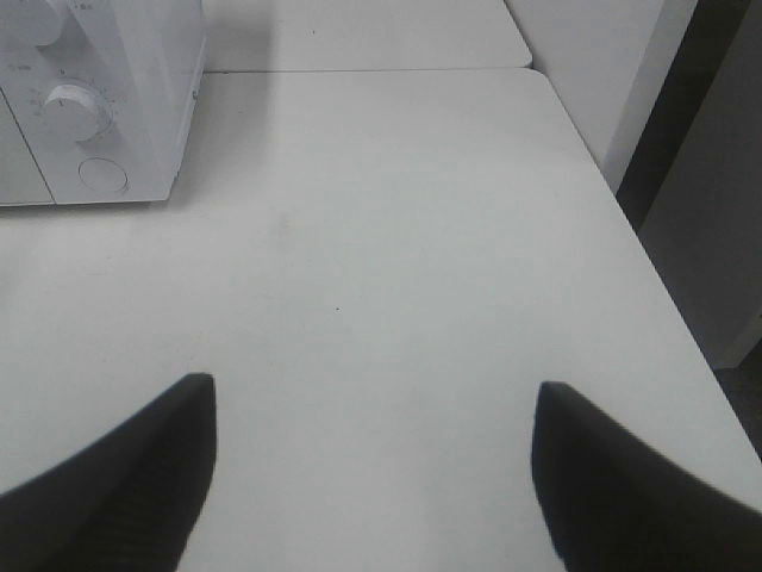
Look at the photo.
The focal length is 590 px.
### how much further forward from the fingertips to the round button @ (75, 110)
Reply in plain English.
12.8 inches ahead.

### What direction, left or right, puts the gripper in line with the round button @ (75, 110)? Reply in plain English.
From what I can see, left.

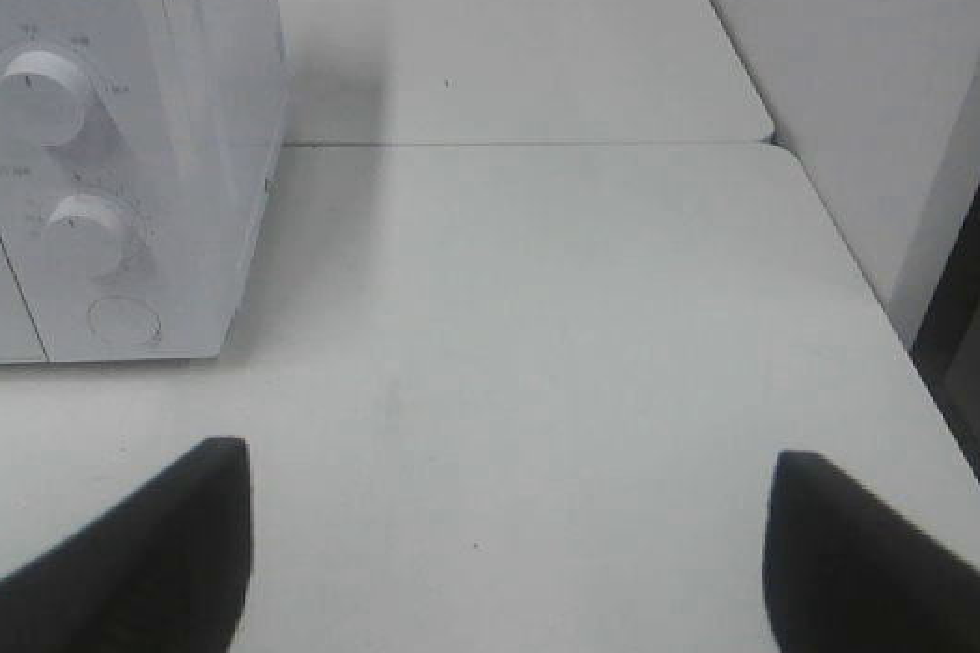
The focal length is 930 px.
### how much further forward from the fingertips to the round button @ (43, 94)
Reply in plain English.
11.3 inches ahead.

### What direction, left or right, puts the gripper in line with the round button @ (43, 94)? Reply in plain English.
From what I can see, left.

